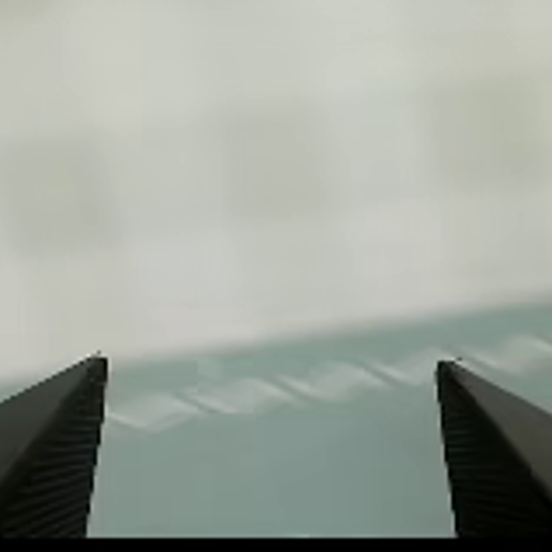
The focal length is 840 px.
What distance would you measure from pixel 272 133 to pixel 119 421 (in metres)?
0.12

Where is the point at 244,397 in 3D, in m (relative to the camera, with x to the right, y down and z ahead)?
(-0.012, 0.045, 0.311)

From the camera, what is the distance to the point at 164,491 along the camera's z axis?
314 millimetres

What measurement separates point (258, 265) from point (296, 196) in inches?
1.13

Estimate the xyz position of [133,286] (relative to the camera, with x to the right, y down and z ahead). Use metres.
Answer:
(-0.052, 0.004, 0.304)

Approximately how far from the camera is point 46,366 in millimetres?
309

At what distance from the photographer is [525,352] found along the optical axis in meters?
0.31

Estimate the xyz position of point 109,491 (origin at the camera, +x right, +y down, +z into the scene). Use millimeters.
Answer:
(-62, 81, 314)

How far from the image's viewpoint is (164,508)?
12.37 inches

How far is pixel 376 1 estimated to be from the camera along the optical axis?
0.29 m

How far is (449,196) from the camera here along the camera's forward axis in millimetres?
301

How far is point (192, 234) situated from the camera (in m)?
0.30

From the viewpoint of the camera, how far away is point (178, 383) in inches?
12.21

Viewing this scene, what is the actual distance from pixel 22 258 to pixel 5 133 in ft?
0.15

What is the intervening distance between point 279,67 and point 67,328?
0.399 ft

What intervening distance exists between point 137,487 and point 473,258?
15.1 cm

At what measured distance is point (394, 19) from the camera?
11.53 inches

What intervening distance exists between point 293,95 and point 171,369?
0.11 metres
